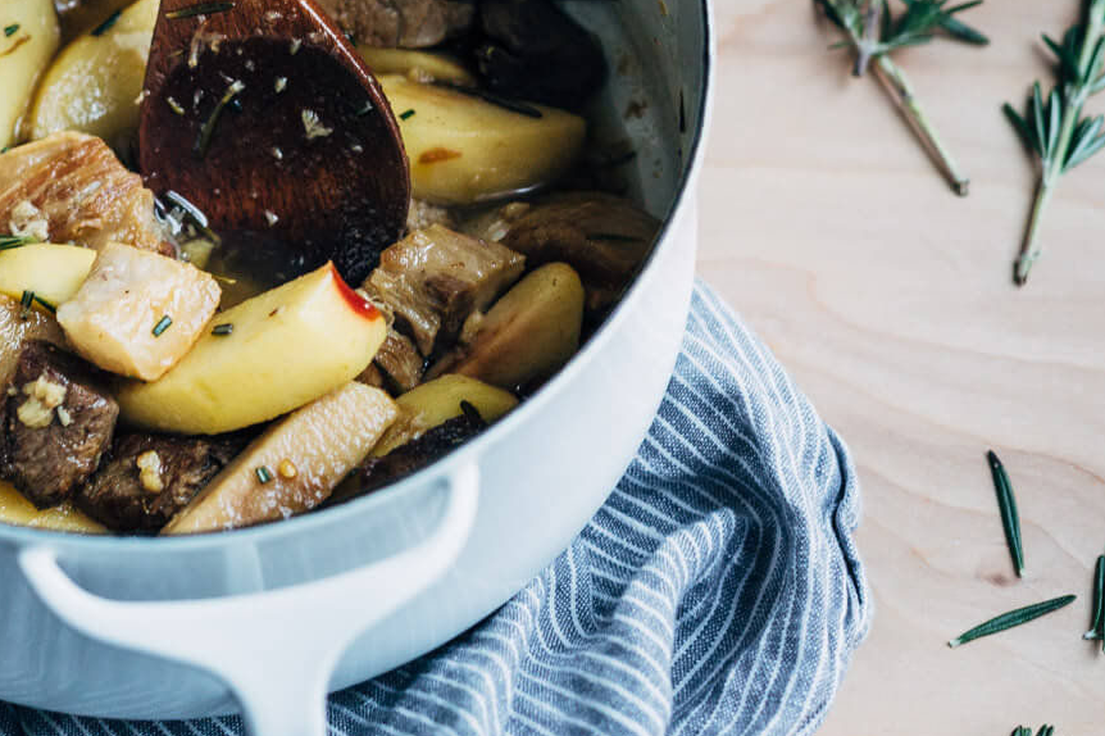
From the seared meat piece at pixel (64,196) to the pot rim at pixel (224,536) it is 15 cm.
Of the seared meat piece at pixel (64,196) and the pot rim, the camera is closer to the pot rim.
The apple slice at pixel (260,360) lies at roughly 51 cm from the camera.
